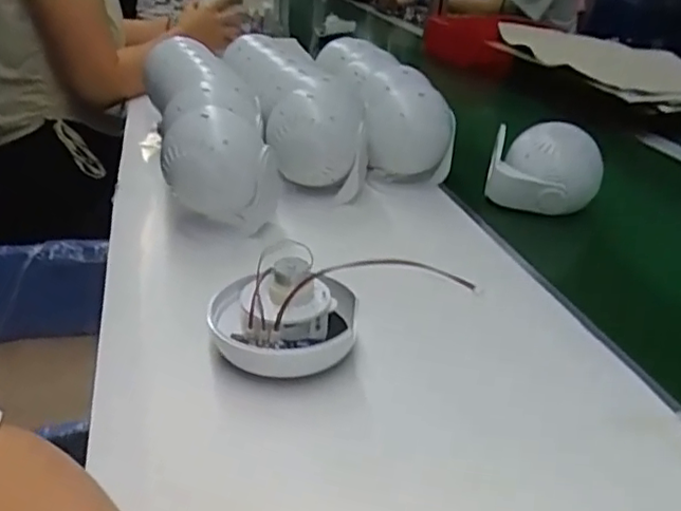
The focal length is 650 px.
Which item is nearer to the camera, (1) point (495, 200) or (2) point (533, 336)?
(2) point (533, 336)

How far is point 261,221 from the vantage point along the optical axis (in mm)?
706

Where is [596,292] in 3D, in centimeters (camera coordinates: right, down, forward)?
(28.9, 4.2, 73.6)

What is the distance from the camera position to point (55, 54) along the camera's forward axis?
1.08 m

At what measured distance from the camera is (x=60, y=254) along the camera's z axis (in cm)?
96.6

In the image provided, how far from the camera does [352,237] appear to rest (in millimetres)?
699

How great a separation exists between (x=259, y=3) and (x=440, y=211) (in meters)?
1.27

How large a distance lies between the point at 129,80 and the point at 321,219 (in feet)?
1.73

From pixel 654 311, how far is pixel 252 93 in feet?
1.74

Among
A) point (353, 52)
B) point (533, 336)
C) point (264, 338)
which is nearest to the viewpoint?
point (264, 338)

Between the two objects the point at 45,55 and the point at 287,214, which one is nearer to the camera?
the point at 287,214

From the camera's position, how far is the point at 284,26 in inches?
67.29

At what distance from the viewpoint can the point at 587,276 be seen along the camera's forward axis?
29.46 inches

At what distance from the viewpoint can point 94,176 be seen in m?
1.18

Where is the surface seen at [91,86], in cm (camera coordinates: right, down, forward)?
(-41.9, -28.6, 109.9)

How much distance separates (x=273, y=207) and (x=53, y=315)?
1.585 feet

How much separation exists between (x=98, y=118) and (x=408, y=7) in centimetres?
167.0

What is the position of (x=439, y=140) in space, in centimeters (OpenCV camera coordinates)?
(11.5, -13.3, 75.6)

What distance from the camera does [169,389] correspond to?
0.52 metres

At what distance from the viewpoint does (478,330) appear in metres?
0.53

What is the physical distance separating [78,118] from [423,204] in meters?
0.70

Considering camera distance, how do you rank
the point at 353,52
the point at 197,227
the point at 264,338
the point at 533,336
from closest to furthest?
the point at 264,338, the point at 533,336, the point at 197,227, the point at 353,52

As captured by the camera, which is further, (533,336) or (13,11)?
(13,11)
